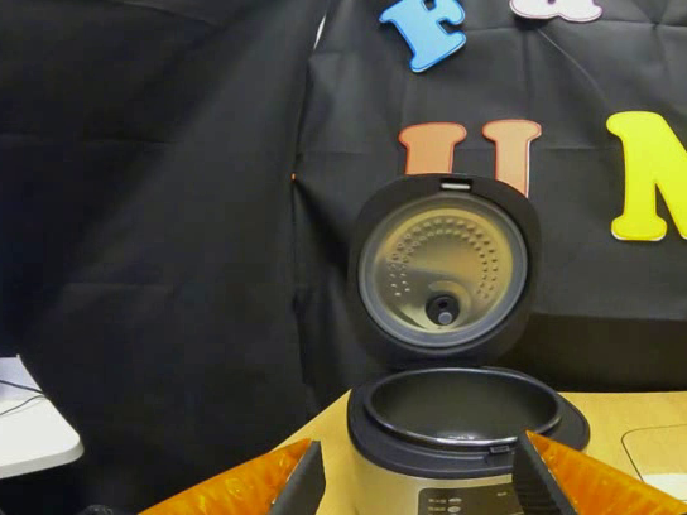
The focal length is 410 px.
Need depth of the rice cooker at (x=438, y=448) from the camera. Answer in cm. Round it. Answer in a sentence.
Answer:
The depth is 26 cm.
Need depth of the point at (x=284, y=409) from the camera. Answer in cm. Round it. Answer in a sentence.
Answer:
The depth is 93 cm.
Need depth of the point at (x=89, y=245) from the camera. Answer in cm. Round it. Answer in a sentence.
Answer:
The depth is 71 cm.
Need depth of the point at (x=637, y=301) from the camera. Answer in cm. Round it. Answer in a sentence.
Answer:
The depth is 58 cm.
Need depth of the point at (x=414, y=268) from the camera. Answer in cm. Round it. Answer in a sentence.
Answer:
The depth is 44 cm.
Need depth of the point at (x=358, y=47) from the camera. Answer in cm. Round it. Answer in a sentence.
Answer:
The depth is 97 cm.
